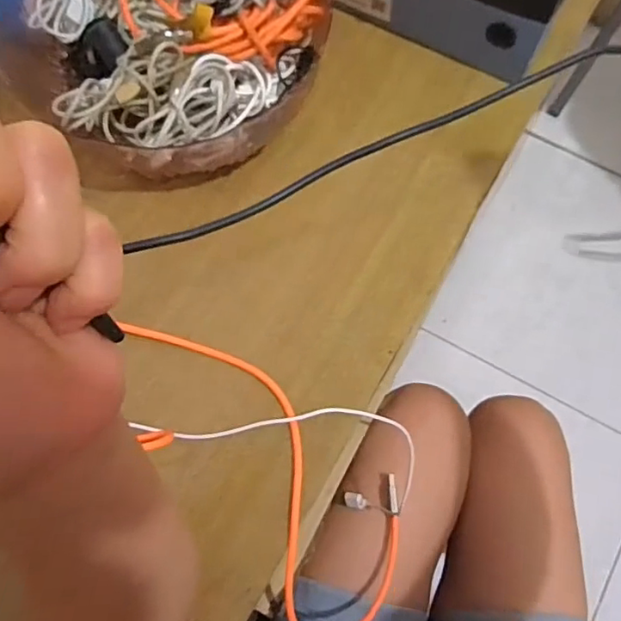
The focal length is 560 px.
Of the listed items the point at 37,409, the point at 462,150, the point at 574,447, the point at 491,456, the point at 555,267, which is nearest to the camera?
the point at 37,409

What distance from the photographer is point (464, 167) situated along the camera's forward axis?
48.6 cm

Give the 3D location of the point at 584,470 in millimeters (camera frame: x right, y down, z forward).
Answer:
(476, 277, 941)

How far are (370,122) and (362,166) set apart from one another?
43 mm

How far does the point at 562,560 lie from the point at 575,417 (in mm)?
494

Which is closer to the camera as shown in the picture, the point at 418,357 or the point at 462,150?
the point at 462,150

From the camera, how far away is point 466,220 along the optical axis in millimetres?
463

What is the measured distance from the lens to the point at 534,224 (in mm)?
1131

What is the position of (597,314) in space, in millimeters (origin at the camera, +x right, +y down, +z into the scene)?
(551, 8, 1059)

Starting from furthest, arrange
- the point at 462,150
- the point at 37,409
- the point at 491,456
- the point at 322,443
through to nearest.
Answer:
the point at 491,456
the point at 462,150
the point at 322,443
the point at 37,409

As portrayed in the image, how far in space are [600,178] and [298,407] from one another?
3.151 ft

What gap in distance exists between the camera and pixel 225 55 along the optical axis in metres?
0.438

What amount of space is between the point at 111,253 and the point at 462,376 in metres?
0.938

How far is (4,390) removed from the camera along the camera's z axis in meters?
0.144

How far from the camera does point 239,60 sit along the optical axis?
441 millimetres

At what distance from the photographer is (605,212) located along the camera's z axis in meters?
1.092

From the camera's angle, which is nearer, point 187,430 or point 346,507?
point 187,430

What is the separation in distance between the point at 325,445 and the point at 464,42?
35.6 cm

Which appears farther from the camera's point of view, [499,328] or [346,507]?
[499,328]

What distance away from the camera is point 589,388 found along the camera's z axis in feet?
3.145

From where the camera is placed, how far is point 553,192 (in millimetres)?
1122

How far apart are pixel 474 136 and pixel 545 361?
2.043 ft

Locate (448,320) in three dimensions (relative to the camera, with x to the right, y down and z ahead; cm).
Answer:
(25.5, 1.9, 102.6)
